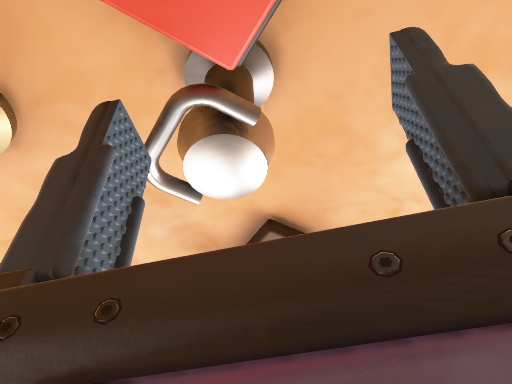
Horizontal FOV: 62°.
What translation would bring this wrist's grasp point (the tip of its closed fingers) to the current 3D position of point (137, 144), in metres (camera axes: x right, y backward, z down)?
(-0.043, -0.003, 0.014)

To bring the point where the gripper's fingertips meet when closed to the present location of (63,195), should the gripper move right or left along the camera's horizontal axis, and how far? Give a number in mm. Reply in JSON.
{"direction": "left", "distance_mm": 51}

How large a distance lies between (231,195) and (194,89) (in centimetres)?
4.9

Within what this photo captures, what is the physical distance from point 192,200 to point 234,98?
0.173 feet

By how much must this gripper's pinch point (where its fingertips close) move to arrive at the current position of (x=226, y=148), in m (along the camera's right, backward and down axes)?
(-0.012, -0.014, 0.015)

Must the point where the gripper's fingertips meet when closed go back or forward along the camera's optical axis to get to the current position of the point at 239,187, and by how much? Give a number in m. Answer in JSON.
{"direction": "forward", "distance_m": 0.026}

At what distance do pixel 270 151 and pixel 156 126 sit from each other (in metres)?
0.049

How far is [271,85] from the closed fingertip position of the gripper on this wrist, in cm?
8.8

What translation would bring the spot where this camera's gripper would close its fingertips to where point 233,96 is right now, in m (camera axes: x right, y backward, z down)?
(-0.009, -0.007, -0.004)

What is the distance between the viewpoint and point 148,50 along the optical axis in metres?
0.227

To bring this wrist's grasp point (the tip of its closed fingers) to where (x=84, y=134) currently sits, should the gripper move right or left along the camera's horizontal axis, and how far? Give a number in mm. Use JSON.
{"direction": "left", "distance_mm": 54}

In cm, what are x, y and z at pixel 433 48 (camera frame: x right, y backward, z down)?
(5.0, -12.0, -4.0)

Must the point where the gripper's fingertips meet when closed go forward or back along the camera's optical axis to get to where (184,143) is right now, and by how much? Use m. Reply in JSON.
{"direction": "forward", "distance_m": 0.027}

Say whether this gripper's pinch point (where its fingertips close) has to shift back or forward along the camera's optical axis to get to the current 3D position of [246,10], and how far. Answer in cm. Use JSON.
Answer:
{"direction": "back", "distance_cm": 2.8}

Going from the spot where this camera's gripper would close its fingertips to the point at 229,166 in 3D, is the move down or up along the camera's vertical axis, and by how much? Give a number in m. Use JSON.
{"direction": "down", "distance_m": 0.021}

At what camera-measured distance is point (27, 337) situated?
0.067m

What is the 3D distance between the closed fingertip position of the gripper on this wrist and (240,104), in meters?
0.010

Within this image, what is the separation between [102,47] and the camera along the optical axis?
22.5 centimetres

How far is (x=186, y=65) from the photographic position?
0.224 m

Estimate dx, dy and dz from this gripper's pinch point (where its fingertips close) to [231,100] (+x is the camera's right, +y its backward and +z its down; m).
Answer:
(-0.010, -0.006, -0.002)
